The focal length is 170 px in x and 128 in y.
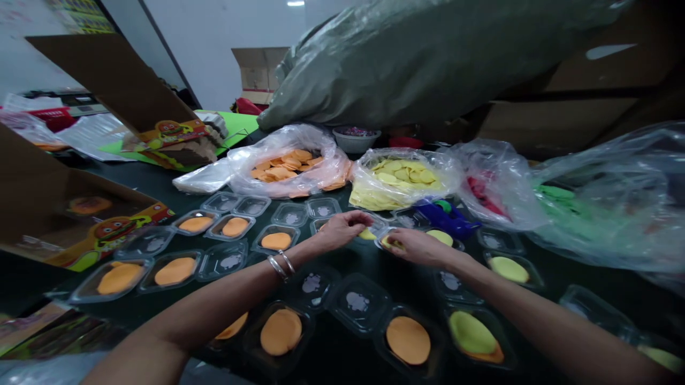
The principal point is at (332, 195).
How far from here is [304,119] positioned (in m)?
0.816

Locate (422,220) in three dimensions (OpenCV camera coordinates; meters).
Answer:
(0.241, 0.090, 0.456)

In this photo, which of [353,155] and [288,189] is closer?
[288,189]

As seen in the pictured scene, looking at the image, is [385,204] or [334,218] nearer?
[334,218]

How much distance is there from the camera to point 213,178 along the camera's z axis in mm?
570

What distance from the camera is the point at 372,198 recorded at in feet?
1.597

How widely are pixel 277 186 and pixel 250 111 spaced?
76.20 inches

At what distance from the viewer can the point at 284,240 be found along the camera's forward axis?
1.271 ft

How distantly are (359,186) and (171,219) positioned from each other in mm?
538

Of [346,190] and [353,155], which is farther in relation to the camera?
[353,155]

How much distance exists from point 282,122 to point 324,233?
77.0 centimetres

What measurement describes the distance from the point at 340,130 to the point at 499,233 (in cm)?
82.1

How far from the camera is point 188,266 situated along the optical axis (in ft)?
1.082

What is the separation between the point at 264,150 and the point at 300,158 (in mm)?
194

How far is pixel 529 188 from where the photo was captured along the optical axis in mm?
402

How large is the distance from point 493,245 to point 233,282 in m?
0.550

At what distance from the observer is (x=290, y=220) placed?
1.500ft

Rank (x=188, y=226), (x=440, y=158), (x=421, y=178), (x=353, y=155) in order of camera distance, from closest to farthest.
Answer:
(x=188, y=226), (x=440, y=158), (x=421, y=178), (x=353, y=155)

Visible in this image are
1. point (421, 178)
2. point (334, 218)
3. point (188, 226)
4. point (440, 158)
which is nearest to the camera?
point (334, 218)

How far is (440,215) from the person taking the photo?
1.399 feet

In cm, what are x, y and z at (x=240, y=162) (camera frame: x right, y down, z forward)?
(-27.4, -12.9, 50.8)

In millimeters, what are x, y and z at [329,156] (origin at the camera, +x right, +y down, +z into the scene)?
(-12, -168, 572)

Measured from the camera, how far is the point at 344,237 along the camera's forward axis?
0.929 feet
